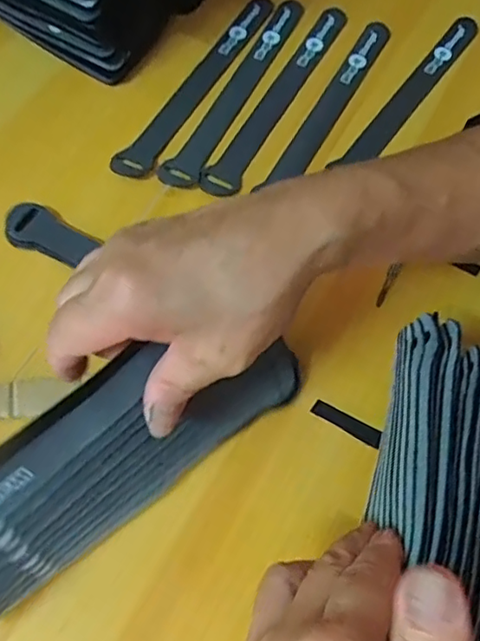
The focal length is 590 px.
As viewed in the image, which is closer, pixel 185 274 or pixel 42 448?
pixel 185 274

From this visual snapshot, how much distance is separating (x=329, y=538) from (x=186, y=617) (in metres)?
0.084

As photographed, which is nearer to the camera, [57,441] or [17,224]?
[57,441]

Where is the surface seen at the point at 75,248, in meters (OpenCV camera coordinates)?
(-0.099, -0.043, 0.360)

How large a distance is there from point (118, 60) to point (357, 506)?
33.0cm

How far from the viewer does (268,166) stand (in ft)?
1.315

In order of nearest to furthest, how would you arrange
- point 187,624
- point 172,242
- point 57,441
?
point 172,242 < point 57,441 < point 187,624

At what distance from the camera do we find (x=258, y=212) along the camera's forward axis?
22.6cm

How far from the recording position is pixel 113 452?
26.3 centimetres

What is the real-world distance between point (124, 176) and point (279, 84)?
140mm

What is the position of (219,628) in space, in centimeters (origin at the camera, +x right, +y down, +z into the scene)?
(-1.0, 15.6, 29.4)

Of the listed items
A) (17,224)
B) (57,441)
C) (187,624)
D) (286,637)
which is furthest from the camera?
(17,224)

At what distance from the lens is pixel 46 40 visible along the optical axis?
0.414 meters

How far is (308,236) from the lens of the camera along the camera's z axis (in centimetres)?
22.0

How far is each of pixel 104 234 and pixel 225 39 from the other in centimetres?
18.5

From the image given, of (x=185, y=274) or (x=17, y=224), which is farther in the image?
(x=17, y=224)

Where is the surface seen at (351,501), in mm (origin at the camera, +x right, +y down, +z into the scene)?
(60, 98, 315)

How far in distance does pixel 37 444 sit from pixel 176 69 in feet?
0.997

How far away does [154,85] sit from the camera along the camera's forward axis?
1.402 feet

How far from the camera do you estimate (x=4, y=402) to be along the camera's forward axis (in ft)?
1.066

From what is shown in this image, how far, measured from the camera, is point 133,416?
0.261 metres

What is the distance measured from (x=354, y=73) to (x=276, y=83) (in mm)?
59

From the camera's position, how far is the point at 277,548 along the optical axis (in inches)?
12.14
